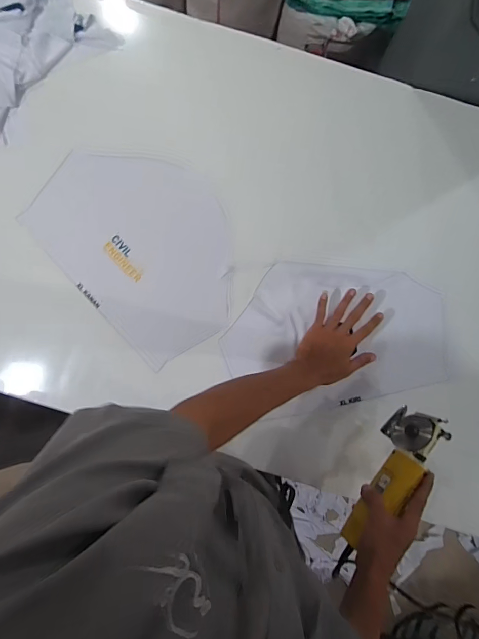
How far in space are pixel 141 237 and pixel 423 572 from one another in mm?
1661

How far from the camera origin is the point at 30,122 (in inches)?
26.64

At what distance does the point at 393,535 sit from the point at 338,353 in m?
0.28

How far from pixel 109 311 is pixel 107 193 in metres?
0.22

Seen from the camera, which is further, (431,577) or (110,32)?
(431,577)

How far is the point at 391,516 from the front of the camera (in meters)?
0.53

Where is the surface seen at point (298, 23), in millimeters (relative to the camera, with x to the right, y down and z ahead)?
(169, -850, 1012)

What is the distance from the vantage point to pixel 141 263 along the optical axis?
2.189ft

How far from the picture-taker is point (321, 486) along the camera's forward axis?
0.67 meters

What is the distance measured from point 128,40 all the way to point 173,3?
0.60 m

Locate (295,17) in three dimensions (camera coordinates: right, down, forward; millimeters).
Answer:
(160, -862, 1007)

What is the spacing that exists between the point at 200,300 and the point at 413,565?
147.7cm

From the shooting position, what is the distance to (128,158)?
64.8 centimetres

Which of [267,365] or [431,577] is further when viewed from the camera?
[431,577]

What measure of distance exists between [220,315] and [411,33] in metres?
0.79

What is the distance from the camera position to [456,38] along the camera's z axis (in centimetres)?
56.9

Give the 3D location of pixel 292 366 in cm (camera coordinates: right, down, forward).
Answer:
(9.0, 7.9, 59.2)

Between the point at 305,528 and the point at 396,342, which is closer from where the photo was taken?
the point at 396,342

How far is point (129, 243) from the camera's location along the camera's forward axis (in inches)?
26.27

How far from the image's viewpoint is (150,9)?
67.9 centimetres

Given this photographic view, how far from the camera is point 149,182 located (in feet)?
2.13
